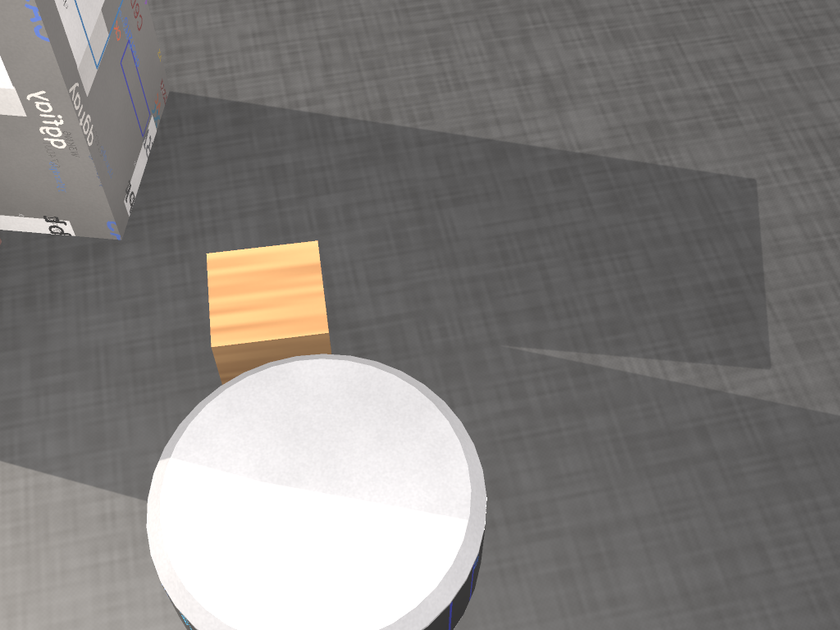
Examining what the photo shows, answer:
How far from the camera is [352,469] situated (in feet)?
0.921

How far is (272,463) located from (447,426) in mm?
45

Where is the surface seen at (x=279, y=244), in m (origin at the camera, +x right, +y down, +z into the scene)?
(-0.046, -0.023, 0.364)

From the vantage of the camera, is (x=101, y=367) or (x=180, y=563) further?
(x=101, y=367)

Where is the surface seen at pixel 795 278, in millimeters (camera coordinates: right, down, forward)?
(120, -12, 356)

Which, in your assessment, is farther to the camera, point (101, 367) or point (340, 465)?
point (101, 367)

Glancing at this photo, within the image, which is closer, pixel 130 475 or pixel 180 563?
pixel 180 563

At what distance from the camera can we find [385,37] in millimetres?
418

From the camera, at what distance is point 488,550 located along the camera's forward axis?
30.6 cm

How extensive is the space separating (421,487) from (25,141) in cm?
15.7

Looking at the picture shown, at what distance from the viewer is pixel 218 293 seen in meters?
0.314

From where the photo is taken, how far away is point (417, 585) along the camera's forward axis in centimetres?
26.4

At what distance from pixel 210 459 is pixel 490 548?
0.265 ft

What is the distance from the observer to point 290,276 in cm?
31.7

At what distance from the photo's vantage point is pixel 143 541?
307 mm

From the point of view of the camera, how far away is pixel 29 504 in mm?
313

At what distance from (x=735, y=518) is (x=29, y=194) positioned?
0.233m
